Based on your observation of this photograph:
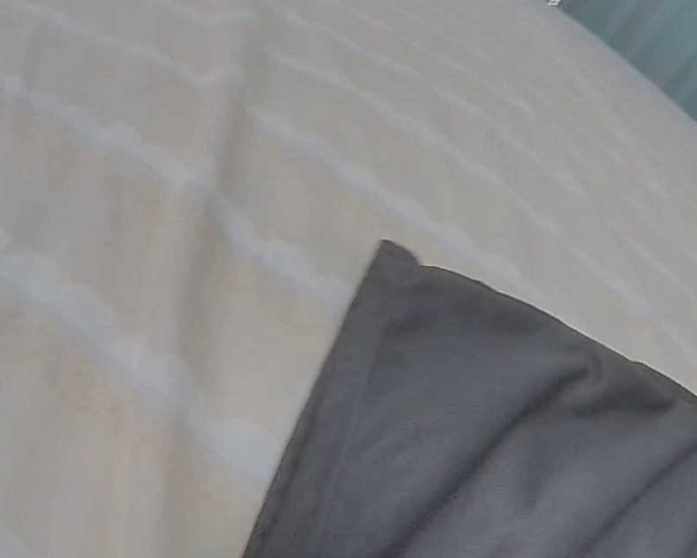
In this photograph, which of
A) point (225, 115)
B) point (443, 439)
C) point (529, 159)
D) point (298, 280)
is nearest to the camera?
point (443, 439)

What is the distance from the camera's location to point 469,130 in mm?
339

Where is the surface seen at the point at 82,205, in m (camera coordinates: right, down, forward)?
(-0.109, -0.035, 0.187)

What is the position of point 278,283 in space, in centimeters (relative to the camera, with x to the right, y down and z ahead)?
(-2.8, 0.1, 19.2)

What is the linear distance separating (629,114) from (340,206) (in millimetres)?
583

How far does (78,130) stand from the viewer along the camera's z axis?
21.6 cm

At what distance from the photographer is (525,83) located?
1.538 feet

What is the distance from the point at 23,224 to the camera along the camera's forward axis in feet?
0.565

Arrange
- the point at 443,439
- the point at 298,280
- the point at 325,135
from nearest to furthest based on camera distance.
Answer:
the point at 443,439 < the point at 298,280 < the point at 325,135

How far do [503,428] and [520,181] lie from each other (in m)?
0.207

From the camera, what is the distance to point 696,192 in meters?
0.543

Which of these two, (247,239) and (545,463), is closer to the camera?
(545,463)

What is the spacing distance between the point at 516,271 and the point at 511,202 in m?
0.065

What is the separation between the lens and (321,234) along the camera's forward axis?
0.218 meters

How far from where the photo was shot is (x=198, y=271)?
0.586 ft

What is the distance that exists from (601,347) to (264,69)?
0.258 m

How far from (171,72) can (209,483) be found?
0.237 metres

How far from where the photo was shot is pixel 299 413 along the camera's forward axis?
157 mm

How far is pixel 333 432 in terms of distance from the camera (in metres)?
0.149

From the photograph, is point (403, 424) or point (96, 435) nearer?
point (96, 435)

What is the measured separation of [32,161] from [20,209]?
1.23 inches

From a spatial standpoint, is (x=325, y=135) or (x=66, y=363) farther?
(x=325, y=135)

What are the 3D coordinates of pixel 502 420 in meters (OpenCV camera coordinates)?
(0.060, 0.053, 0.167)
